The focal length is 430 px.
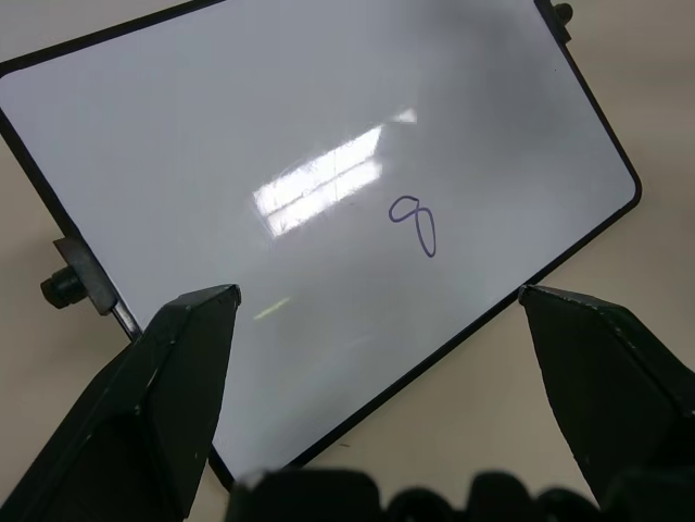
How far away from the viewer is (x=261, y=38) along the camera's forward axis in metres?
0.195

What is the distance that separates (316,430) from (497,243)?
5.34 inches

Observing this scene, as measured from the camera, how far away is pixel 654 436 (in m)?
0.062

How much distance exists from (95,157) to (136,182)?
1.7 cm

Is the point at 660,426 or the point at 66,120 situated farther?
the point at 66,120

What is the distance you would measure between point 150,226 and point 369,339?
106mm

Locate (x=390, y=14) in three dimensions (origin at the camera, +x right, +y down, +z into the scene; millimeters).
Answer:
(23, -133, 223)

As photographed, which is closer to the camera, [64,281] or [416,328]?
[64,281]

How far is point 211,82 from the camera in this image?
0.184m

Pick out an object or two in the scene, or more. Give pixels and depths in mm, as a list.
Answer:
- scribble [427,230]: 217 mm

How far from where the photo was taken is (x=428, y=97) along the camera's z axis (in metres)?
0.227

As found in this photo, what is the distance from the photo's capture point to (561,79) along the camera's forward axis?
263mm

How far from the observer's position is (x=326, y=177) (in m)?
0.197

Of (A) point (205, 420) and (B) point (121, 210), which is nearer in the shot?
(A) point (205, 420)

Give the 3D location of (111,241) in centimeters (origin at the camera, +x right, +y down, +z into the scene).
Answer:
(-9.0, -0.8, 16.0)

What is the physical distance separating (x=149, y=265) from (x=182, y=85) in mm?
79

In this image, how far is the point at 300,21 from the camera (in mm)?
203

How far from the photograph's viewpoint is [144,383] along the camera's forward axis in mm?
60
